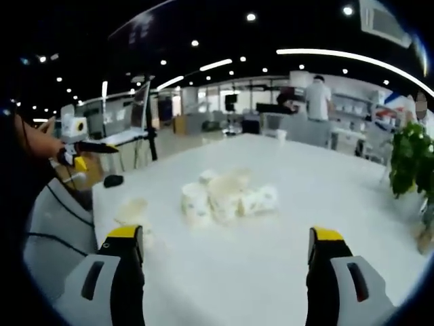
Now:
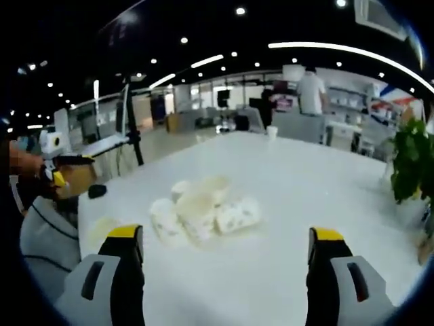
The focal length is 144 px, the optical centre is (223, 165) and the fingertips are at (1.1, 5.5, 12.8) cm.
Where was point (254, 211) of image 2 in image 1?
[274, 196]
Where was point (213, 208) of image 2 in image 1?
[239, 192]
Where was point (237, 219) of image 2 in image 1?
[259, 201]
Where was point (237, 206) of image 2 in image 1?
[259, 191]
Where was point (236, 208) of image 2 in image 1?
[259, 192]
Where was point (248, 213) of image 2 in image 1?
[270, 197]
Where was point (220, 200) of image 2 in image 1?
[244, 185]
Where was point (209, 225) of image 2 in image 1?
[235, 206]
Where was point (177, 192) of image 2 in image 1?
[204, 178]
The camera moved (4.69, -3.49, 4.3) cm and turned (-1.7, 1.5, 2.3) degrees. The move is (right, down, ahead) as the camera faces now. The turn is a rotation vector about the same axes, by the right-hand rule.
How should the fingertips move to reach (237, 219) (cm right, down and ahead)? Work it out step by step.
In image 1: (259, 201)
Lens distortion: small
With the camera's turn undone = (259, 201) rotated by (1.7, -1.5, -2.3) degrees = (256, 195)
Parallax in y = 195 − 219 = -24 px
Pixels from centre = 195 − 165 = 30 px
Depth = (focal length × move down − pixels from centre × move ahead) / parallax = (144 × (-3.49) − 30 × 4.3) / (-24) = (-502.56 − 129) / (-24) = -631.56 / (-24) = 26.3 cm
Right of the camera ≈ 2.7 cm
Down from the camera ≈ 10.4 cm
Offset = (right, down, depth) − fingertips = (2.7, 10.4, 26.3) − (1.1, 5.5, 12.8) = (1.6, 4.9, 13.5) cm
Would closing now pinch that exact spot? no
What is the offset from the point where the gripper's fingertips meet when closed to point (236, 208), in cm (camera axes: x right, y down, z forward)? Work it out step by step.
In image 1: (259, 192)
Lens distortion: small
With the camera's turn undone = (259, 192) rotated by (1.7, -1.5, -2.3) degrees = (256, 186)
Parallax in y = 186 − 208 = -22 px
Pixels from centre = 186 − 165 = 21 px
Depth = (focal length × move down − pixels from centre × move ahead) / parallax = (144 × (-3.49) − 21 × 4.3) / (-22) = (-502.56 − 90.3) / (-22) = -592.86 / (-22) = 26.9 cm
Right of the camera ≈ 2.4 cm
Down from the camera ≈ 8.3 cm
Offset = (right, down, depth) − fingertips = (2.4, 8.3, 26.9) − (1.1, 5.5, 12.8) = (1.3, 2.8, 14.1) cm
Would closing now pinch that exact spot? no
